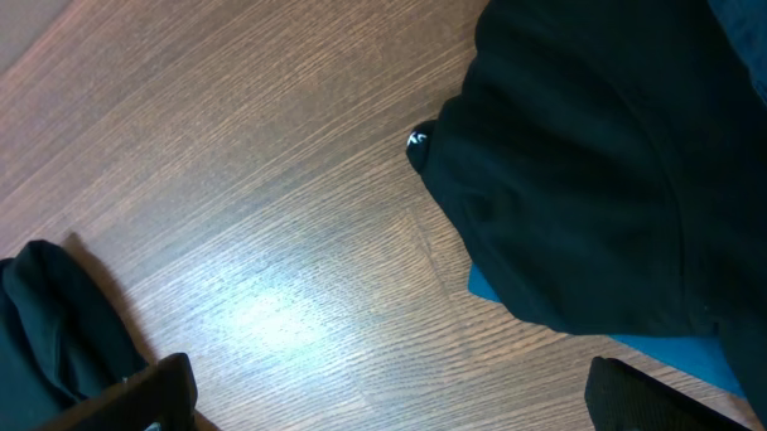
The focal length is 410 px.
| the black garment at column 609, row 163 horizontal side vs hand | Right |
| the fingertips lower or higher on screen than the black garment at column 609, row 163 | Lower |
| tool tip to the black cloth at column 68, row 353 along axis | 16.9 cm |
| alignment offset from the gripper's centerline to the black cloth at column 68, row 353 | 25.6 cm left; 14.8 cm down |
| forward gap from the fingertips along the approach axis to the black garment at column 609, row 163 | 11.2 cm |
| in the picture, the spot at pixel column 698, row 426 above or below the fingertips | Below |
